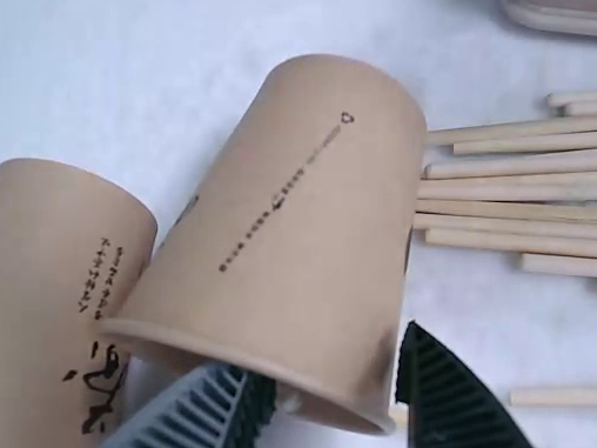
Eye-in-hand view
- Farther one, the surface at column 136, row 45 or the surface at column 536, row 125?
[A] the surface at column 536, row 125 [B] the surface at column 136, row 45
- B
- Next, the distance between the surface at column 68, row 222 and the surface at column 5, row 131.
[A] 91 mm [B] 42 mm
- A
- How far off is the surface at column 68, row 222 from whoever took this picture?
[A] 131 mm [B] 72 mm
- A
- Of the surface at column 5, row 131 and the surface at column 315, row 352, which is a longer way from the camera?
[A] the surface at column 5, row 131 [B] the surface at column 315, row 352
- A
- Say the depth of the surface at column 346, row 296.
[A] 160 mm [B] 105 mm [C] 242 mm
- B
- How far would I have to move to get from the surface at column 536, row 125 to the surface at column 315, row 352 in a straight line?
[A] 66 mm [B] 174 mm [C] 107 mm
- C
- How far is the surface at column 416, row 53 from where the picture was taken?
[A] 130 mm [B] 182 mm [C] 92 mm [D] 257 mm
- B
